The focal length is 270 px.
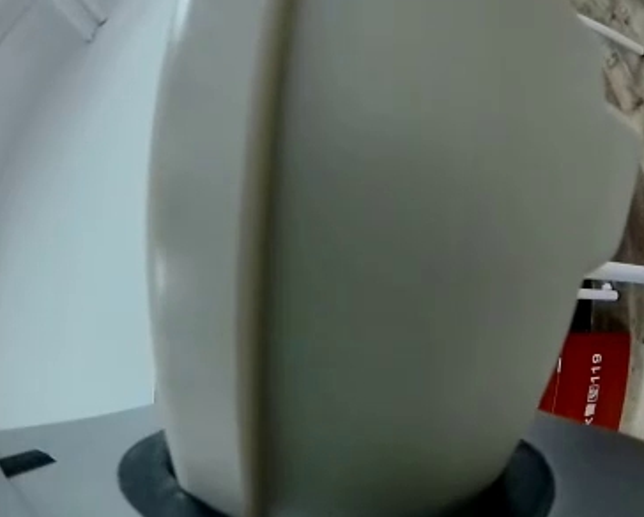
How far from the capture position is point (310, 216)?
0.155ft

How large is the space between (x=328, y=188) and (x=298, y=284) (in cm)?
1.8

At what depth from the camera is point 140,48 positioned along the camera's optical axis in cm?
104.6

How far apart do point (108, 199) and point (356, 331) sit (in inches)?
46.99

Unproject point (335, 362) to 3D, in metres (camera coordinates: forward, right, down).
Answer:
(0.052, 0.003, 0.021)

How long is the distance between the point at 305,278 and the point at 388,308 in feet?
0.055

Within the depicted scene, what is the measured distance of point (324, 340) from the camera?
5.1 centimetres

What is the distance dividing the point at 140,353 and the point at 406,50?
3.152ft

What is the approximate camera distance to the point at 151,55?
1.012 metres

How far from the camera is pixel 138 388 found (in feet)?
2.310

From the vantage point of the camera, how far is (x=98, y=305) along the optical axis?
783mm

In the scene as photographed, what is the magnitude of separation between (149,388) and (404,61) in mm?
960

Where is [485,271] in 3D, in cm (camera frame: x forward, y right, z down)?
(4.8, 3.2, 0.3)

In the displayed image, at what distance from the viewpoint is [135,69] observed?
1.011 metres

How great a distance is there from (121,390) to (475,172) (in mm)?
1052

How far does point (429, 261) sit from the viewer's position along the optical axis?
0.157 feet

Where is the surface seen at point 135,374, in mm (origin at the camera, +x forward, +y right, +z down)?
(714, -588, 367)

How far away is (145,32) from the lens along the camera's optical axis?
1.075 metres
